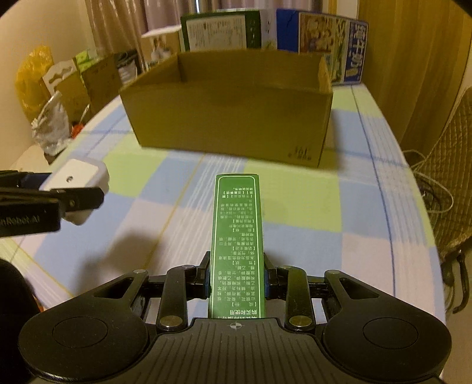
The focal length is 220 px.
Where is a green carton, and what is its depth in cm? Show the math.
Pixel: (237, 236)
Edges: (211, 246), (262, 246)
Size in pixels = 262 - 211 = 51 px
Physical size ≈ 2.7 cm
Distance from the camera = focal length · physical size / size in pixels = 220 · 2.7 / 51 = 11.6 cm
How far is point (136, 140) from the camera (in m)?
0.423
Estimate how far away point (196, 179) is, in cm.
33.4
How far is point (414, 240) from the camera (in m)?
0.234
